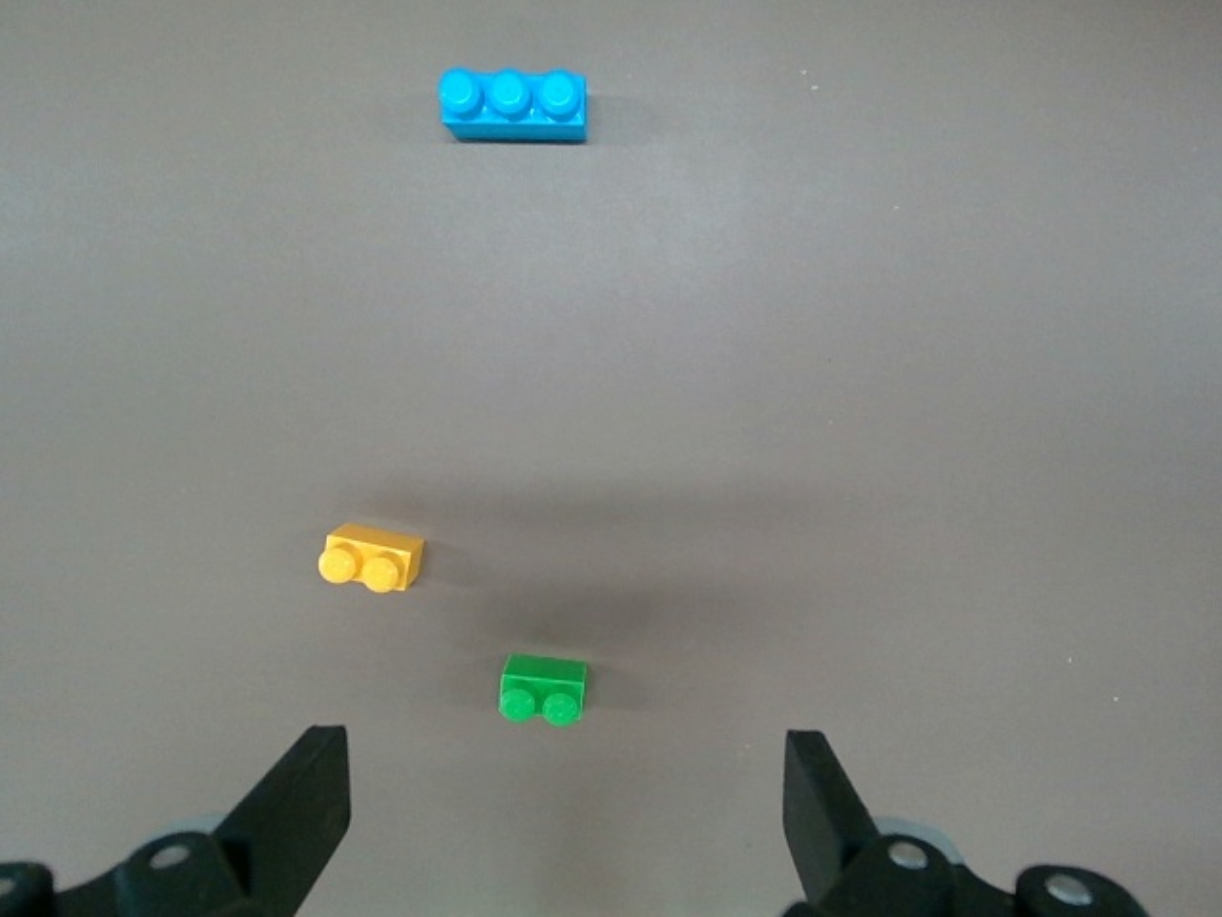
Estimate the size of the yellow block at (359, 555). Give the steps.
Actual size: about 6.7 cm
Endpoints: (325, 549), (418, 568)
Size in pixels = sqrt((418 - 325)^2 + (568 - 549)^2) = 95 px
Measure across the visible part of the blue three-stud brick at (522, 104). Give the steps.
Actual size: about 9.1 cm
Endpoints: (441, 103), (584, 106)
Size in pixels = sqrt((584 - 441)^2 + (106 - 103)^2) = 143 px
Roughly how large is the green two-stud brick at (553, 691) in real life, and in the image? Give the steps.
Actual size: about 6.3 cm
Endpoints: (500, 686), (583, 695)
Size in pixels = sqrt((583 - 500)^2 + (695 - 686)^2) = 83 px
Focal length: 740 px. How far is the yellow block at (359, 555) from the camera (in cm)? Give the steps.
Distance = focal length * actual size / size in pixels = 740 * 6.7 / 95 = 52.2 cm
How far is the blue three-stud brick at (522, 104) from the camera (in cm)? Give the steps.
Distance = focal length * actual size / size in pixels = 740 * 9.1 / 143 = 47.1 cm
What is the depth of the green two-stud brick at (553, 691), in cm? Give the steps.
Distance = focal length * actual size / size in pixels = 740 * 6.3 / 83 = 56.2 cm
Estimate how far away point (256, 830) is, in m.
0.114
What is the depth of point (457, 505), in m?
0.570
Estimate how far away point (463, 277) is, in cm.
53.9
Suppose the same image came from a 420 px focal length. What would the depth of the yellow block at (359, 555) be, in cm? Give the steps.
Distance = focal length * actual size / size in pixels = 420 * 6.7 / 95 = 29.6 cm
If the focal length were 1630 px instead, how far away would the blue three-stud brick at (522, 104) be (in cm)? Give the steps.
Distance = focal length * actual size / size in pixels = 1630 * 9.1 / 143 = 103.7 cm
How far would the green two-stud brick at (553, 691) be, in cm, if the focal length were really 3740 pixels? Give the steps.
Distance = focal length * actual size / size in pixels = 3740 * 6.3 / 83 = 283.9 cm
